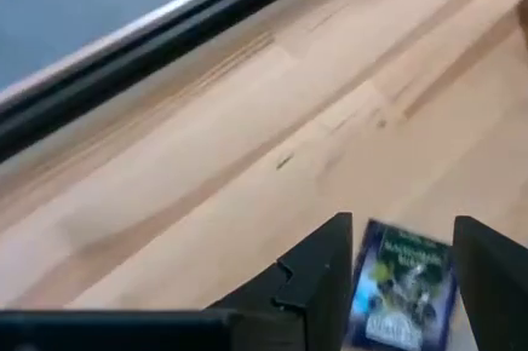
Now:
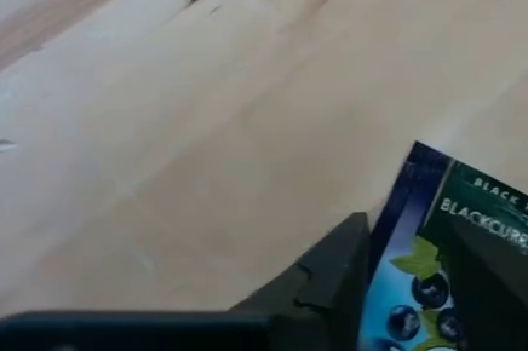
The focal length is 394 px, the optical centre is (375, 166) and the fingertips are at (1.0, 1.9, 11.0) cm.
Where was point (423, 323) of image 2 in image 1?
[384, 302]
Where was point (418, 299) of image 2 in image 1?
[381, 292]
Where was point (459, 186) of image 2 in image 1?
[392, 236]
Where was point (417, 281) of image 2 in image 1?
[379, 284]
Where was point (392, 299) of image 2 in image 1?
[368, 293]
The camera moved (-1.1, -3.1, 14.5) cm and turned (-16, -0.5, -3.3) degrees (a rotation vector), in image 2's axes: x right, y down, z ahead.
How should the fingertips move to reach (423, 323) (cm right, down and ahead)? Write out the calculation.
Match in image 1: (384, 302)
Lens distortion: small
With the camera's turn undone = (384, 302) rotated by (16, 0.5, 3.3) degrees = (383, 187)
Parallax in y = 187 - 323 = -136 px
Pixels from centre = 187 - 166 = 21 px
Depth = (focal length * move down - pixels from centre * move ahead) / parallax = (394 * (-3.1) - 21 * 14.5) / (-136) = (-1221.4 - 304.5) / (-136) = -1525.9 / (-136) = 11.2 cm
Right of the camera = (x - centre x) * depth / focal length = (423 - 375) * 11.2 / 394 = 1.4 cm
Down from the camera = (y - centre y) * depth / focal length = (323 - 166) * 11.2 / 394 = 4.5 cm
From the fingertips = (right, down, depth) - fingertips = (1.4, 4.5, 11.2) - (1.0, 1.9, 11.0) = (0.4, 2.6, 0.2) cm
Between the fingers? no
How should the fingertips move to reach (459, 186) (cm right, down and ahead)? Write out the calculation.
Match in image 1: (392, 236)
Lens distortion: small
With the camera's turn undone = (392, 236) rotated by (16, 0.5, 3.3) degrees = (394, 126)
Parallax in x = 394 - 459 = -65 px
Pixels from centre = 394 - 375 = 19 px
Depth = (focal length * move right - pixels from centre * move ahead) / parallax = (394 * (-1.1) - 19 * 14.5) / (-65) = (-433.4 - 275.5) / (-65) = -708.9 / (-65) = 10.9 cm
Right of the camera = (x - centre x) * depth / focal length = (459 - 375) * 10.9 / 394 = 2.3 cm
Down from the camera = (y - centre y) * depth / focal length = (186 - 166) * 10.9 / 394 = 0.6 cm
From the fingertips = (right, down, depth) - fingertips = (2.3, 0.6, 10.9) - (1.0, 1.9, 11.0) = (1.3, -1.3, -0.1) cm
Between the fingers? maybe
